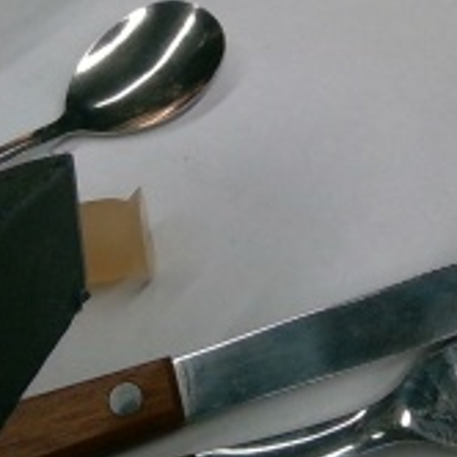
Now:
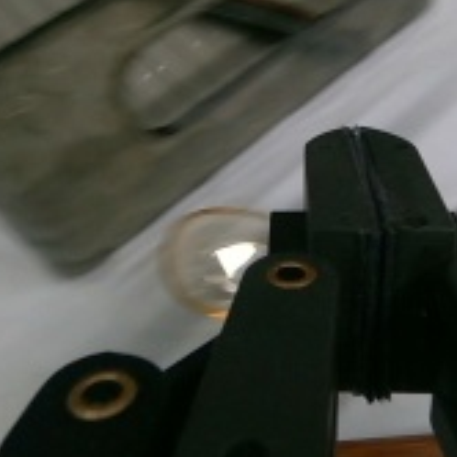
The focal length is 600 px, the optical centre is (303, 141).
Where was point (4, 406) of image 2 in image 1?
out of view
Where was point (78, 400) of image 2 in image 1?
on the gripper
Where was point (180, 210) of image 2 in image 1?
out of view
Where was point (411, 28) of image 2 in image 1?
out of view
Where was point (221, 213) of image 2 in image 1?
out of view
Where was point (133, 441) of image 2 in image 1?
on the gripper
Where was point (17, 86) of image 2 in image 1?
out of view
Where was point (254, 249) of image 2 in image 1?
out of view
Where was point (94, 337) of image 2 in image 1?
out of view
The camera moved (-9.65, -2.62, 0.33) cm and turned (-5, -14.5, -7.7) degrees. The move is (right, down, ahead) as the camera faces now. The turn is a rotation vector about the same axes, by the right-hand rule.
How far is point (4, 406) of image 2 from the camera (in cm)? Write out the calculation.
In image 1: out of view, so can't triangulate
Estimated depth ≈ 13.8 cm
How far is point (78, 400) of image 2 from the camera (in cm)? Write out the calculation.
In image 1: it moves with the camera, so can't triangulate
Estimated depth ≈ 5.6 cm
